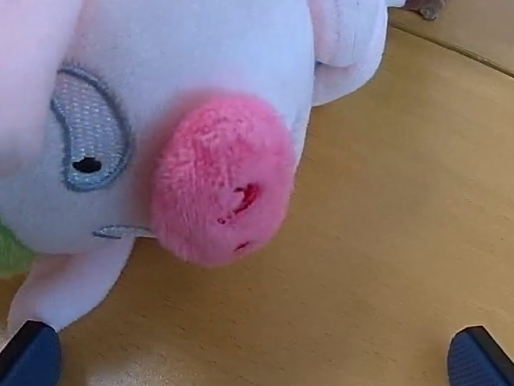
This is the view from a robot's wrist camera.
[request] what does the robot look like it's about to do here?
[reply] pick up a stuffed toy
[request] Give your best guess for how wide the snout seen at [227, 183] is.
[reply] 23 mm
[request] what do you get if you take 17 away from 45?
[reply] 28
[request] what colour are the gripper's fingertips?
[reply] they're dark blue.
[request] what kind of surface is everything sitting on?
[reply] a light wooden surface
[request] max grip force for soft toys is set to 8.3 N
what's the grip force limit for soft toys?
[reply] 8.3 N
